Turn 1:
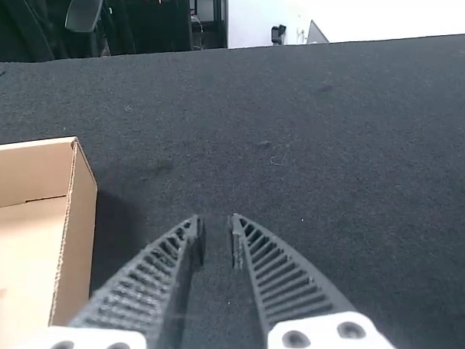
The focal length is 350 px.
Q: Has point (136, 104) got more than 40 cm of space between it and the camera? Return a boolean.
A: false
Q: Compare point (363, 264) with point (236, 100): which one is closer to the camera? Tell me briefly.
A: Going with point (363, 264).
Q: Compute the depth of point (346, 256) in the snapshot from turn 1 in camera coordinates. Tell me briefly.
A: Roughly 21.9 cm from the viewpoint.
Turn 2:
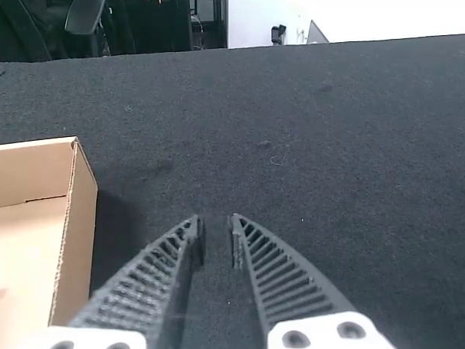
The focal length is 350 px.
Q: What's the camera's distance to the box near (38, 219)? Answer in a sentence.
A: I'd estimate 24.0 cm.
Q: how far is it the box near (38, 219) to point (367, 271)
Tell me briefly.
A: Best guess: 21.8 cm.
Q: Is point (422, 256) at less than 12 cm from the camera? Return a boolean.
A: false
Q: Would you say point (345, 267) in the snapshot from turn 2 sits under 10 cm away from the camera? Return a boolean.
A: false
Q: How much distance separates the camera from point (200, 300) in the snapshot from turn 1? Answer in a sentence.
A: Its depth is about 20.1 cm.
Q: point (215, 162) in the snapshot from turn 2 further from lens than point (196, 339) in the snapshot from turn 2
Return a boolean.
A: true
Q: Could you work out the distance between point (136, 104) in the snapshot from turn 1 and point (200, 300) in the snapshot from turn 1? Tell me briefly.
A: Around 19.6 cm, point to point.
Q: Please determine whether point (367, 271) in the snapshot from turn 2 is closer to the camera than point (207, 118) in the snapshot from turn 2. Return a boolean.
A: true
